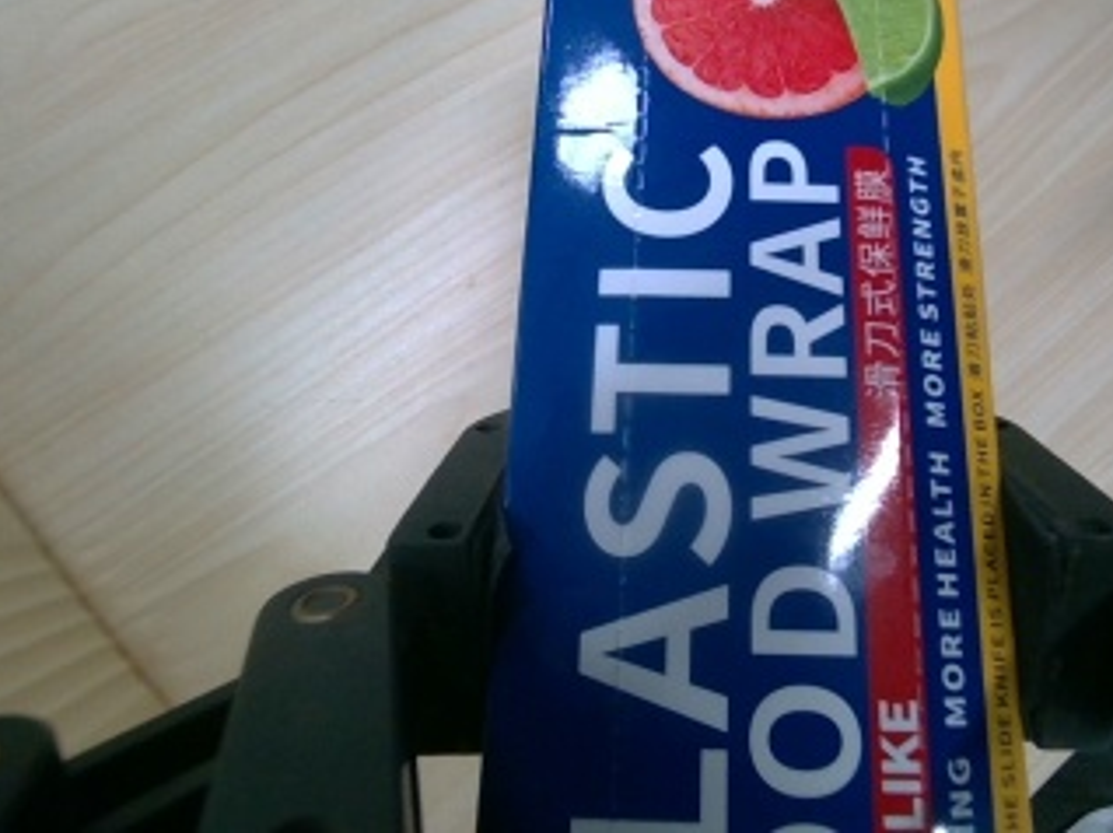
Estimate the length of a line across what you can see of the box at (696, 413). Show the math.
Real size ≈ 5.4 cm
Endpoints: (512, 413), (992, 413)
Apparent size = 992 - 512 = 480 px
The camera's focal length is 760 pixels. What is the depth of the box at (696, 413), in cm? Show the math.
Distance from the camera = focal length × real size / apparent size = 760 × 5.4 / 480 = 8.6 cm
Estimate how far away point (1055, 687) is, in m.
0.072
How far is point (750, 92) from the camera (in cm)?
10.2
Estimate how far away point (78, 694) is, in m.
0.206
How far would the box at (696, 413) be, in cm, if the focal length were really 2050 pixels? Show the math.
Distance from the camera = focal length × real size / apparent size = 2050 × 5.4 / 480 = 23.1 cm
